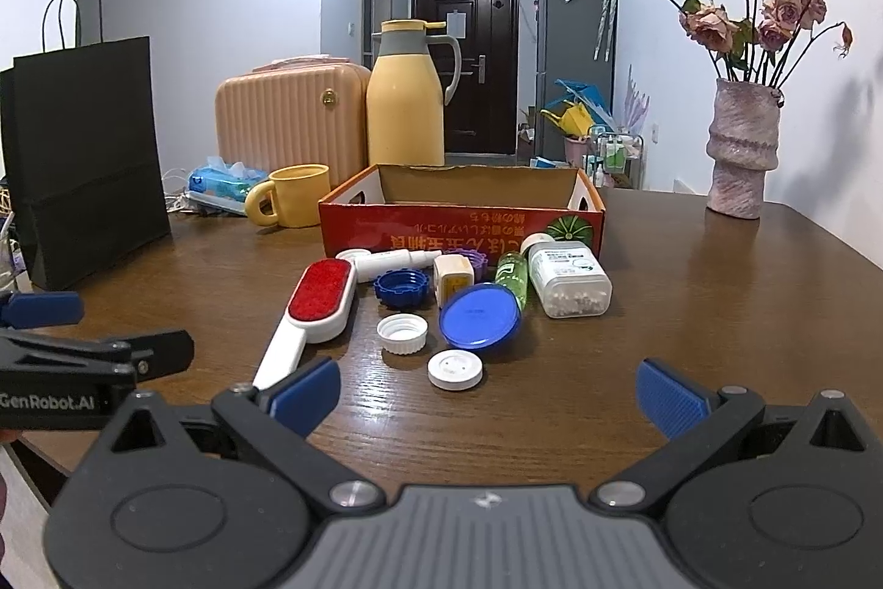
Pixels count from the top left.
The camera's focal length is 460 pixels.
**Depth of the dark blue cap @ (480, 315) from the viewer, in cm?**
36.4

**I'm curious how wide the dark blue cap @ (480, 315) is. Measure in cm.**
6.5

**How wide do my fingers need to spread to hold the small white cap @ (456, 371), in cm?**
4.0

